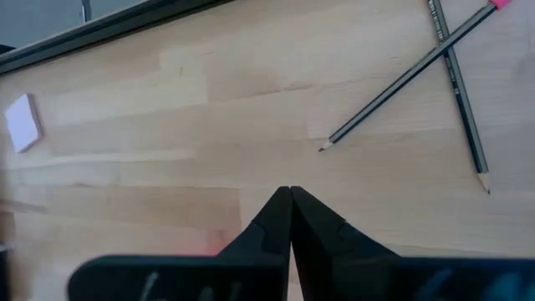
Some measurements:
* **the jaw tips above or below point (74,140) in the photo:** Below.
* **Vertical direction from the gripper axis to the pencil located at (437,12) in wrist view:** Up.
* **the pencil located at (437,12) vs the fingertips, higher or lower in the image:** Higher.
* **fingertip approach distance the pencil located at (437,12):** 5.0 inches.
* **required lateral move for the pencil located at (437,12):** Right.
